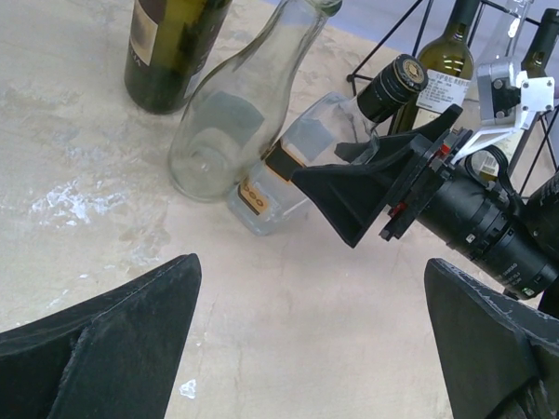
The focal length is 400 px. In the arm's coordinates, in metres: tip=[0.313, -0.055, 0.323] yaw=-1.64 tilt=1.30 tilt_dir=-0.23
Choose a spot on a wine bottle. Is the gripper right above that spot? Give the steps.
Wine bottle: pixel (336, 125)
Where the gripper would land: (168, 332)
Offset right in the picture: about 0.070 m
Offset up in the picture: about 0.143 m
Picture right, in the arm's axes = (cos(yaw), sin(yaw)) = (cos(-1.64), sin(-1.64)) = (-0.069, -0.998)
Picture up, in the arm's axes = (-sin(yaw), cos(yaw)) = (0.998, -0.069)
Move = offset right * picture right + offset up * picture up = 0.070 * (-0.069, -0.998) + 0.143 * (0.998, -0.069) = (0.138, -0.080) m
Goal = tip + move = (0.313, -0.055) + (0.138, -0.080) = (0.451, -0.135) m
Distance to move = sqrt(0.138^2 + (-0.080)^2) = 0.160 m
Lined up (within 0.02 m)? 0.160 >= 0.02, so no
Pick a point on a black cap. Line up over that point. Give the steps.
Black cap: pixel (399, 83)
Where the gripper would land: (168, 332)
Offset right in the picture: about 0.078 m
Offset up in the picture: about 0.138 m
Picture right, in the arm's axes = (cos(yaw), sin(yaw)) = (cos(-1.64), sin(-1.64)) = (-0.069, -0.998)
Picture up, in the arm's axes = (-sin(yaw), cos(yaw)) = (0.998, -0.069)
Move = offset right * picture right + offset up * picture up = 0.078 * (-0.069, -0.998) + 0.138 * (0.998, -0.069) = (0.132, -0.087) m
Goal = tip + move = (0.313, -0.055) + (0.132, -0.087) = (0.445, -0.142) m
Distance to move = sqrt(0.132^2 + (-0.087)^2) = 0.158 m
Lined up to begin with (within 0.02 m)? 0.158 >= 0.02, so no
